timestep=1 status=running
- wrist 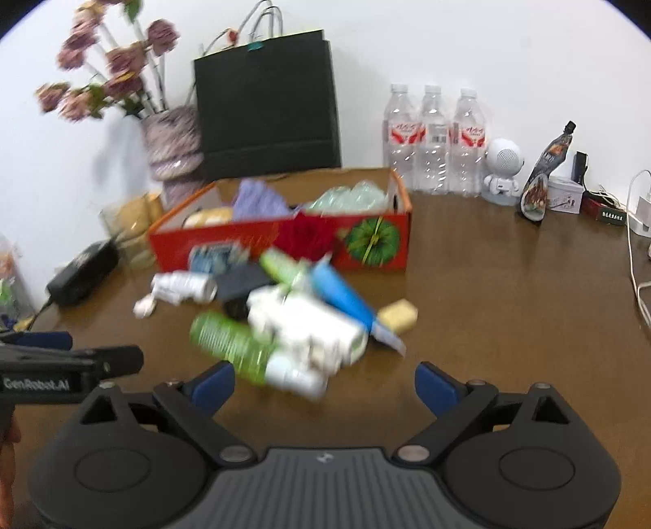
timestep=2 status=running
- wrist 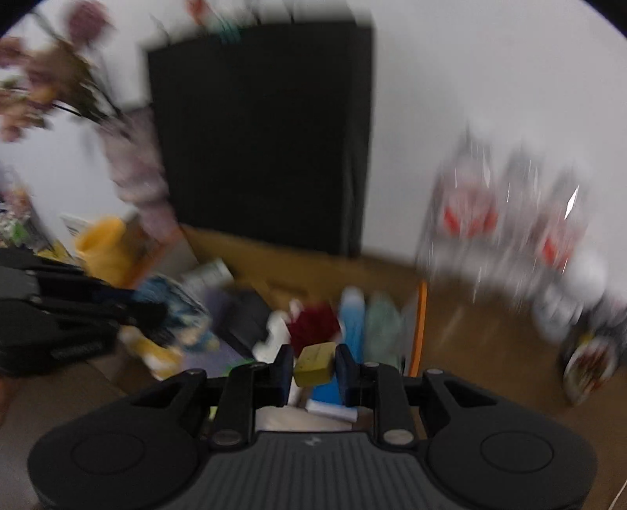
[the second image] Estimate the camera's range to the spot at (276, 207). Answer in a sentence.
I'd say 274 millimetres.
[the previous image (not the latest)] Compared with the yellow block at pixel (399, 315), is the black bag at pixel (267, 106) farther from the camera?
Yes
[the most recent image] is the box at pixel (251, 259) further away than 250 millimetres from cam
Yes
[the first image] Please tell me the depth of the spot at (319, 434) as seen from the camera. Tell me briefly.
184 millimetres or so.
